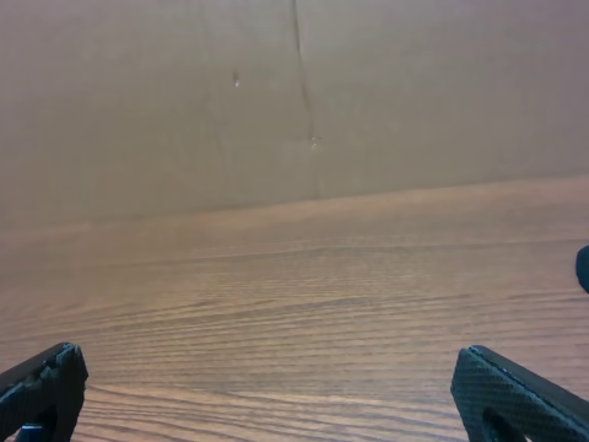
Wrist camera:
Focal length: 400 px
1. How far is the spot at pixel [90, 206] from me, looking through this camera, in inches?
Looks like 29.1 in.
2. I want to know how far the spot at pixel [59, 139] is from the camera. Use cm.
It's about 68.3 cm away.
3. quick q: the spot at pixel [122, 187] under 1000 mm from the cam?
Yes
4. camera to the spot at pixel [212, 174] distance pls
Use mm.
Depth: 665 mm.
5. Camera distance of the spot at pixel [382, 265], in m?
It's roughly 0.453 m from the lens.
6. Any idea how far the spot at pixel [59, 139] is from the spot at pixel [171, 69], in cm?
approx 26.2 cm
